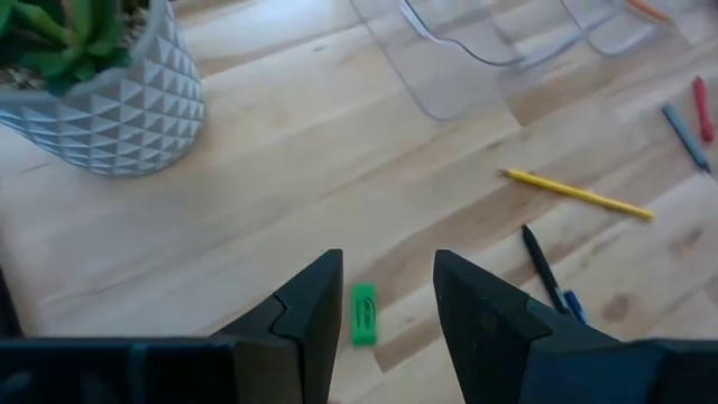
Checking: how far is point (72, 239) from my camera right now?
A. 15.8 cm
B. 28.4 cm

B

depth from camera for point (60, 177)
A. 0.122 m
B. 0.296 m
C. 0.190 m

B

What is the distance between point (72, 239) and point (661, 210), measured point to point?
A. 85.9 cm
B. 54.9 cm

B

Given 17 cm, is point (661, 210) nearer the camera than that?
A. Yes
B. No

B

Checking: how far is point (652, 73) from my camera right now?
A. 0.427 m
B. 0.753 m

A

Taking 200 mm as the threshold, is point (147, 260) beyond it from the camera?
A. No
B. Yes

B

